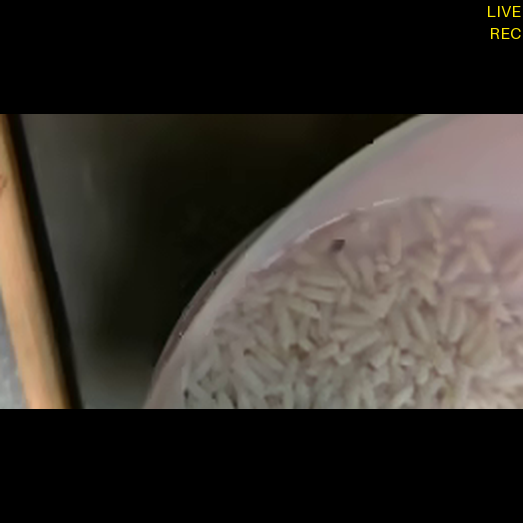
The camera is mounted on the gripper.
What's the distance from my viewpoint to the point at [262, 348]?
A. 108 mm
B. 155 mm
A.
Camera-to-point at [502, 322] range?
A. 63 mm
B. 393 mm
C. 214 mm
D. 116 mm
D.
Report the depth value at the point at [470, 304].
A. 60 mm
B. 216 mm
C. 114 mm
C.
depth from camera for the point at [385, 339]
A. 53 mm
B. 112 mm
B.
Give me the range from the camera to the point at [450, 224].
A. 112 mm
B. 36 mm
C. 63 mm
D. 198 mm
A.
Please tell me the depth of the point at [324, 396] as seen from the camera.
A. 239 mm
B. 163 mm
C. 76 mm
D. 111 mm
D.
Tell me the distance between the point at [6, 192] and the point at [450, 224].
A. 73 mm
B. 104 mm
A.
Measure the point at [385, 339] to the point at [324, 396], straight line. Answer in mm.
13 mm
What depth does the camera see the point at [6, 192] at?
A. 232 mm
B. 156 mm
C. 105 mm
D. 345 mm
C.
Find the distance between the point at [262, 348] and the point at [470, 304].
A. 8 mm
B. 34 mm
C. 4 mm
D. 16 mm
B.
